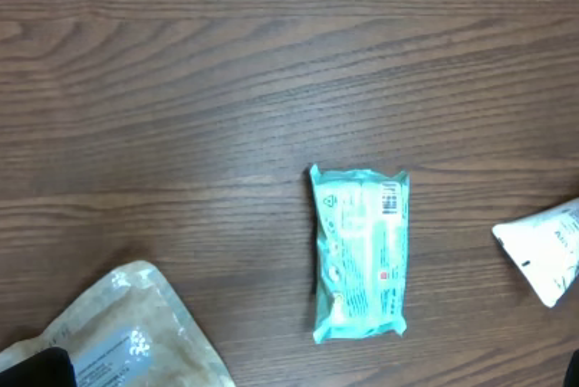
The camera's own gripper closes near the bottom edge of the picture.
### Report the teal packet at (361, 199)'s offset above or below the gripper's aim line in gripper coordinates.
down: 74 millimetres

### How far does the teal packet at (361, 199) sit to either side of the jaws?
right: 37 millimetres

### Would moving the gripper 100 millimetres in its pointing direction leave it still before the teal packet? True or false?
true

